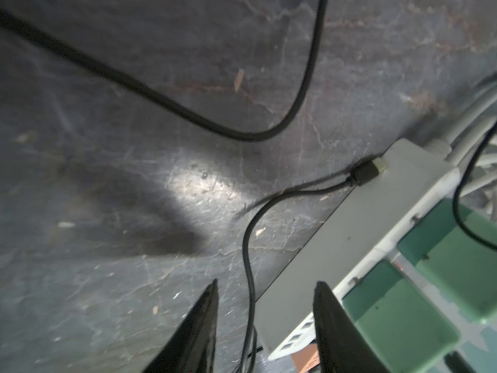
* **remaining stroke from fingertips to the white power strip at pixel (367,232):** 3.1 centimeters
